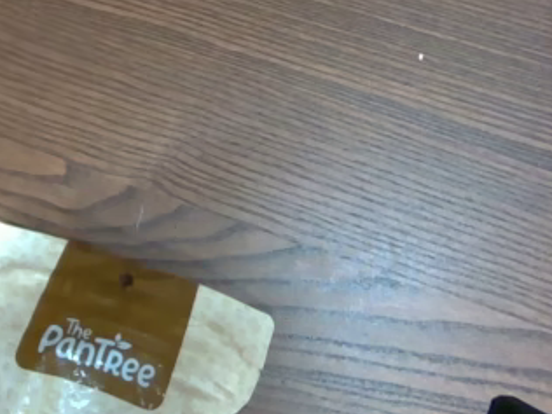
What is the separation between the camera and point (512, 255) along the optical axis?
1.017ft

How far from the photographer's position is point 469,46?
32.7 centimetres

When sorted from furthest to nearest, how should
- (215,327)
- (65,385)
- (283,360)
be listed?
(283,360), (215,327), (65,385)

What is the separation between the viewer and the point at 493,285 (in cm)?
30.7

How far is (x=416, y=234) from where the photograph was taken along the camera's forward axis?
1.010 feet

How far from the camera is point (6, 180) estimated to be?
0.295 m

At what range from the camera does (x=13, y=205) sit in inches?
11.53

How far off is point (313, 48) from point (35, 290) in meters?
0.194

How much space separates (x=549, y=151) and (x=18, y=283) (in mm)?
281

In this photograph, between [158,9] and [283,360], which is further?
[158,9]

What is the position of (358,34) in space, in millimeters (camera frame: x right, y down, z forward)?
(44, -95, 322)

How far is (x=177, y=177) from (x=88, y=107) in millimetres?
64

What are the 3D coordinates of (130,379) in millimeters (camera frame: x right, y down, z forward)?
(-64, 76, 240)

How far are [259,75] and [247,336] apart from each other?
0.460 ft

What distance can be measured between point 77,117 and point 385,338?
0.202 m

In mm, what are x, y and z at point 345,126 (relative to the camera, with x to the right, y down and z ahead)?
(36, -43, 314)

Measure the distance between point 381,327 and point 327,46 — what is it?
0.154m

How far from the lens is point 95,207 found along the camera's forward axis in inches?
11.68

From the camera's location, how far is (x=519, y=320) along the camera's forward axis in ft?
1.002

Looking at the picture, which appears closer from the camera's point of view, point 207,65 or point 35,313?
point 35,313

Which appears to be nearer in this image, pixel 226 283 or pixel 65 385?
pixel 65 385

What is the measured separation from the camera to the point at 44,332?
24.1 centimetres

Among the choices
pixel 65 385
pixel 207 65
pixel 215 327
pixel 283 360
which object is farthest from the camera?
pixel 207 65
